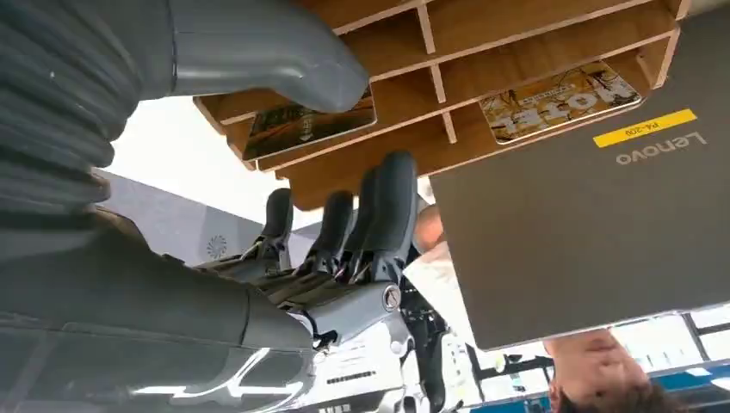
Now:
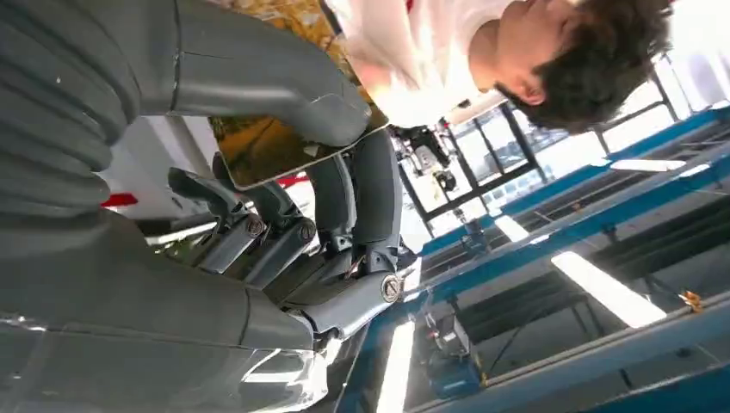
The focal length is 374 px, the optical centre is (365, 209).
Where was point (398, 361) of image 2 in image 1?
out of view
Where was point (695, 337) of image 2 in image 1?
out of view
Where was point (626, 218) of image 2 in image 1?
out of view
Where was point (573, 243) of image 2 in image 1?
out of view
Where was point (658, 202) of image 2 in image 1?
out of view
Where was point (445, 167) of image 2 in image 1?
hidden
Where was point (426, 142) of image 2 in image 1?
hidden
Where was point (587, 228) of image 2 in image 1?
out of view
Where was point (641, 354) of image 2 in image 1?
out of view
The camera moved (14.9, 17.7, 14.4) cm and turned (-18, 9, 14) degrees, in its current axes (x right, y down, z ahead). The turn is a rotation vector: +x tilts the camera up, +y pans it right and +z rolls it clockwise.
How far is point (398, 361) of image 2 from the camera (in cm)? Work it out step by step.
In image 1: out of view, so can't triangulate
Depth ≈ 303.2 cm
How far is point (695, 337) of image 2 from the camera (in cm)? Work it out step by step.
In image 1: out of view, so can't triangulate
Depth ≈ 171.7 cm
